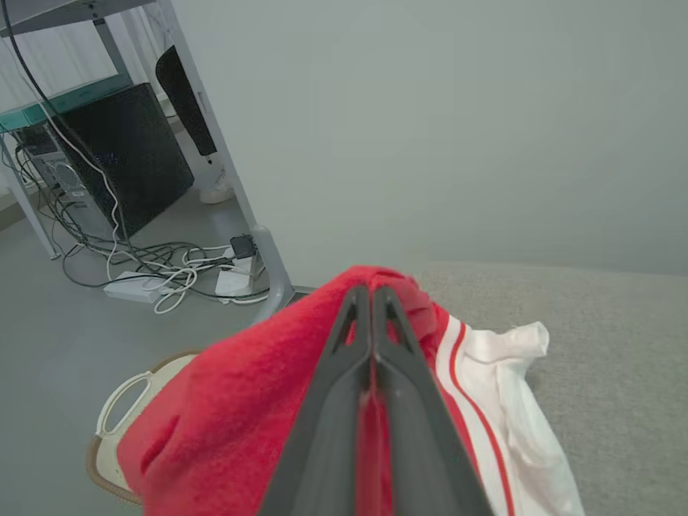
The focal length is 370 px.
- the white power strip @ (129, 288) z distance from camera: 1.017 m
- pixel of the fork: can't see any fork
